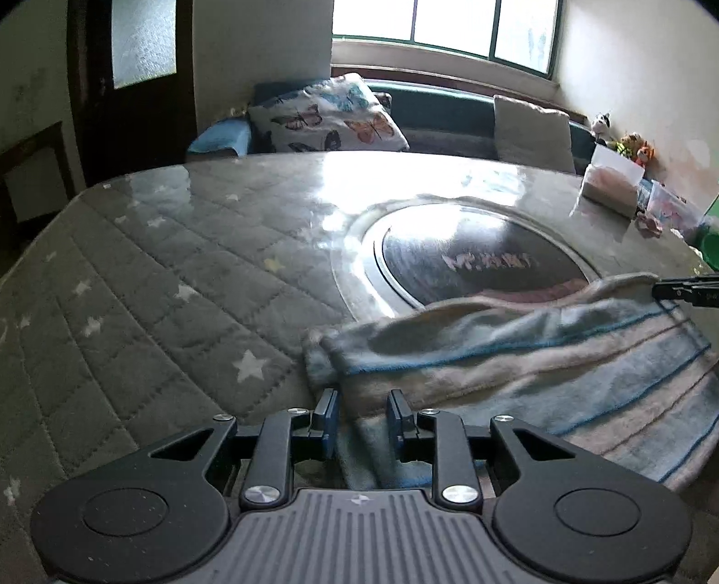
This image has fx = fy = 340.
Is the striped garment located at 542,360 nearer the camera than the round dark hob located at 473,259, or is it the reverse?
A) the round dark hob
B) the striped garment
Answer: B)
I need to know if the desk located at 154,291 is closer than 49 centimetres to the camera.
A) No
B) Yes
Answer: B)
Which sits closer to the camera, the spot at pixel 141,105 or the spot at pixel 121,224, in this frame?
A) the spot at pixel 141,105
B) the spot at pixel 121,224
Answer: B)
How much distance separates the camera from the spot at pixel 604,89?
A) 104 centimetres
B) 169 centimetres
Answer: B)
